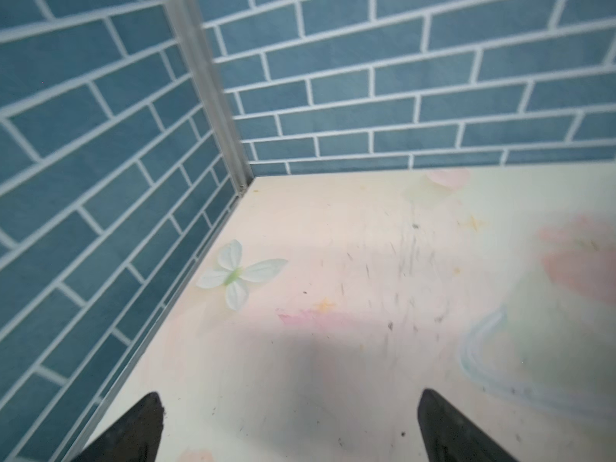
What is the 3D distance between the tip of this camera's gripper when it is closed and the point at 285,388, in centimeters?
14.5

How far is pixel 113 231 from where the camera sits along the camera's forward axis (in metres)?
0.29

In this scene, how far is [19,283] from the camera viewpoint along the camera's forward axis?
0.694 feet

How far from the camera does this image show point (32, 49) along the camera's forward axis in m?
0.22

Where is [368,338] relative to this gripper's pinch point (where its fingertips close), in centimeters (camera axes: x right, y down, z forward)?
(6.2, 3.7, 14.7)

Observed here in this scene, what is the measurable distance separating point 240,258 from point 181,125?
21.4 centimetres

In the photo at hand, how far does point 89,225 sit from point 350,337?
29.9 centimetres

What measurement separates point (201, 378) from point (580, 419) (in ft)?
0.94

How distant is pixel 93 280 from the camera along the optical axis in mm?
272

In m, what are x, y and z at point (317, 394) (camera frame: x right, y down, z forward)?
(0.007, 0.128, 0.209)

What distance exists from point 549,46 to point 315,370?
0.40 metres

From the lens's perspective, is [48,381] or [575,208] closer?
[48,381]

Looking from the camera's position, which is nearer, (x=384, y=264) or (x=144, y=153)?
(x=384, y=264)

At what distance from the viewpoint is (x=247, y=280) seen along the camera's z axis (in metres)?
0.31

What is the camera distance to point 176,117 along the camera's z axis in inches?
14.89

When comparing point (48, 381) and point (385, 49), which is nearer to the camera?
point (48, 381)

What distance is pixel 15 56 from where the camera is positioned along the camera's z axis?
21.2cm

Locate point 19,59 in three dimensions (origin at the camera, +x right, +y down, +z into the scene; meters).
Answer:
(-0.249, -0.139, 0.214)

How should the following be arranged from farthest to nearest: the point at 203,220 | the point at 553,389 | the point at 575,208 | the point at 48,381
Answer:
the point at 203,220
the point at 575,208
the point at 48,381
the point at 553,389

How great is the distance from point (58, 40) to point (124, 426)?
342 millimetres

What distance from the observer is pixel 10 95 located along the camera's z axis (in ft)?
0.68

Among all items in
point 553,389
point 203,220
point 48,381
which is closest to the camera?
point 553,389

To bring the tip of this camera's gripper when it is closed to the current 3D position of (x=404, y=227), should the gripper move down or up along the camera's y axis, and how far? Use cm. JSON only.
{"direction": "up", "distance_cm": 5.9}

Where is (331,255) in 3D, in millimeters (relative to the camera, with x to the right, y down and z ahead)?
(27, 30, 317)

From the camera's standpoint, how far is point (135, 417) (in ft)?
0.23

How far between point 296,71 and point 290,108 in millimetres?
48

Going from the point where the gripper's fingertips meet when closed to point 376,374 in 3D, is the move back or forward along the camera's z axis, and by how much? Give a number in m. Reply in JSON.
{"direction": "forward", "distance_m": 0.124}
